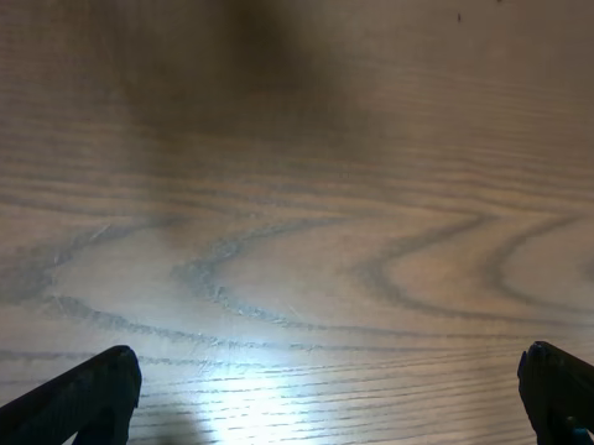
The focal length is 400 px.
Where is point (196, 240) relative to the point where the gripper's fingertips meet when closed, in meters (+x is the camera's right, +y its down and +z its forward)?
(-0.067, -0.023, 0.151)

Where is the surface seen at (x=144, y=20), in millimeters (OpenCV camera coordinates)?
(-87, -117, 238)

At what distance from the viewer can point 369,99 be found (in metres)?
0.267

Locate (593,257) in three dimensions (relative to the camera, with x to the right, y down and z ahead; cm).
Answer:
(24.3, 2.9, 30.7)

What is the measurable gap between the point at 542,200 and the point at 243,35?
0.249 meters

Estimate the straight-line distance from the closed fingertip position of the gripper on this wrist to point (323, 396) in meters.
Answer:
0.187

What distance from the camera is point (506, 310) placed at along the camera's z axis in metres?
0.291

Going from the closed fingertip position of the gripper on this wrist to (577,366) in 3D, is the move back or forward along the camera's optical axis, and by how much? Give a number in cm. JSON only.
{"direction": "back", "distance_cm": 2.0}

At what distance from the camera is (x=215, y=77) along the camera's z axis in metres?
0.247

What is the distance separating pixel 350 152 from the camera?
0.265 meters

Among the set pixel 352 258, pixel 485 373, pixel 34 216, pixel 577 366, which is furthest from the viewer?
pixel 485 373

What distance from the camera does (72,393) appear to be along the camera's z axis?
0.075 metres

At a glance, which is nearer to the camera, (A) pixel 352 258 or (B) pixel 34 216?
(B) pixel 34 216

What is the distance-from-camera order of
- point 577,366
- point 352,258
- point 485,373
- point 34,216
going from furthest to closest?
1. point 485,373
2. point 352,258
3. point 34,216
4. point 577,366

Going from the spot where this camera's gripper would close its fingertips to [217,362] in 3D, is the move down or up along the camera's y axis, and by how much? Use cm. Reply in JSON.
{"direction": "down", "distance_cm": 5.2}

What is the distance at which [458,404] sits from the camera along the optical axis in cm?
28.3

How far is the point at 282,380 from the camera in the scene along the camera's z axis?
0.258 m

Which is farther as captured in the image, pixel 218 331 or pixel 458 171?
pixel 458 171

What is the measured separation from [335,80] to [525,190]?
6.56 inches

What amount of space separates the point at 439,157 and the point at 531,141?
0.268ft

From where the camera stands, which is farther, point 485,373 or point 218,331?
point 485,373

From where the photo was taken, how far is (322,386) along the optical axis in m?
0.263

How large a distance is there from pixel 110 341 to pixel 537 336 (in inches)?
11.82

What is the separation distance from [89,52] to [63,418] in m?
0.218

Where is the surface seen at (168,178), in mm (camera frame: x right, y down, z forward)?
(-74, -26, 243)

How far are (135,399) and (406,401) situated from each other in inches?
8.90

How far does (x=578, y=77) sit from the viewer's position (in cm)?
30.1
